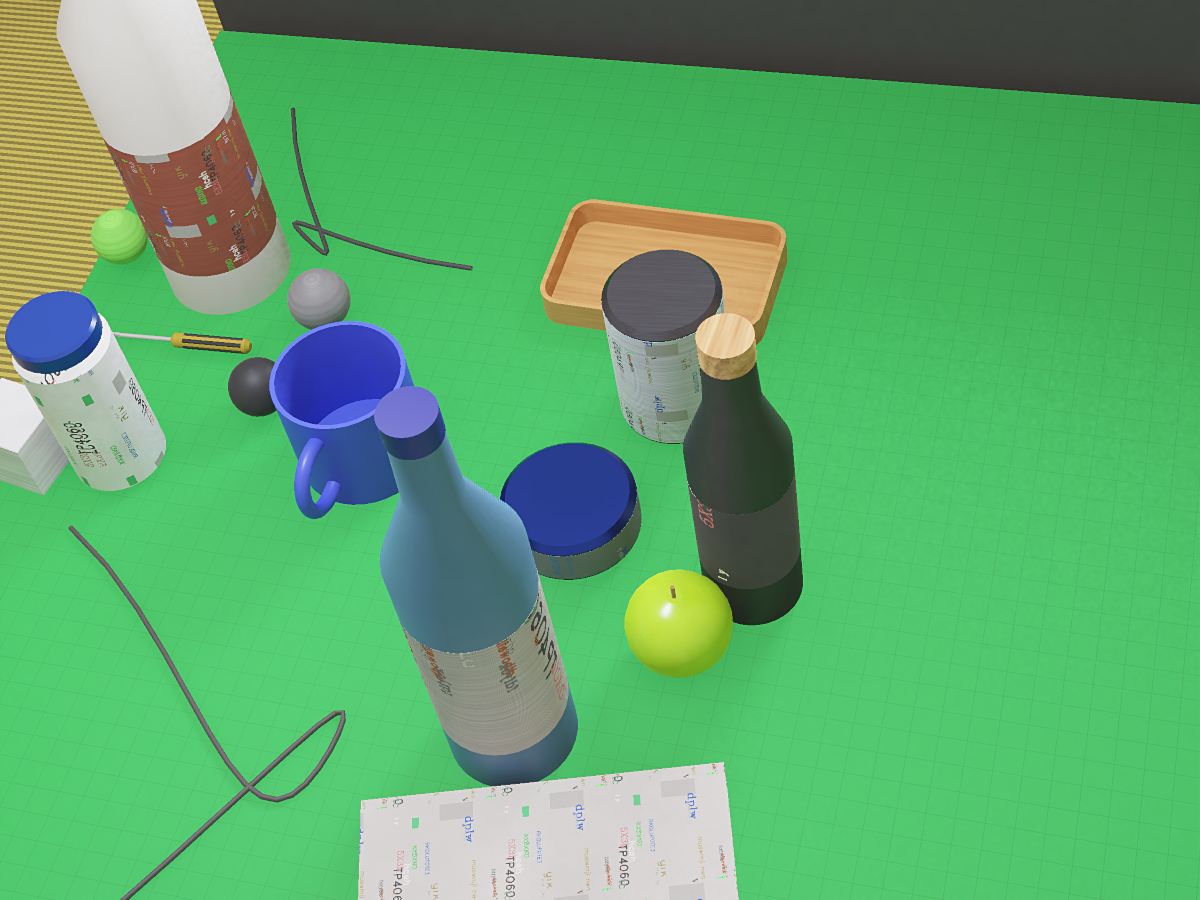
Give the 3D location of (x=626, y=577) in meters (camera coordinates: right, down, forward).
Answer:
(0.016, 0.078, 1.155)

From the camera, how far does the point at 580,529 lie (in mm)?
1138

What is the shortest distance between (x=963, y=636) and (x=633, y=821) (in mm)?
224

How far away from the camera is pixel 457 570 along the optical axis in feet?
3.016

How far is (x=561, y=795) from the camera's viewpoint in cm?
105.2

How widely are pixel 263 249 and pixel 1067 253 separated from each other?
21.54 inches

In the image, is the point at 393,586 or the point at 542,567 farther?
the point at 542,567

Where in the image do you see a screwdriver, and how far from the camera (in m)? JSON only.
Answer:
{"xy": [198, 342], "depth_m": 1.304}

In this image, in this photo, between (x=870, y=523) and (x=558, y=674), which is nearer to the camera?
(x=558, y=674)

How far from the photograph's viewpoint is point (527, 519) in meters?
1.147

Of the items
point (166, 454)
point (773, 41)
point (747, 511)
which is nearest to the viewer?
point (747, 511)

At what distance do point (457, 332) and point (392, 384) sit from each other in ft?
0.247

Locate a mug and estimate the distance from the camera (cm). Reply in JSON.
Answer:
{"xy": [334, 393], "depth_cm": 124.8}

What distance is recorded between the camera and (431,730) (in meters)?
1.108

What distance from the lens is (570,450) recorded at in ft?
3.855

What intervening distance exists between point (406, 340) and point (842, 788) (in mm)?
446

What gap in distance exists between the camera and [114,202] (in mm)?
2306

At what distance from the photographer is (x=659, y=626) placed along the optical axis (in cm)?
106.9

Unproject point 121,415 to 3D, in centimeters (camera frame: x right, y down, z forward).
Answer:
(-30.2, -2.2, 119.5)
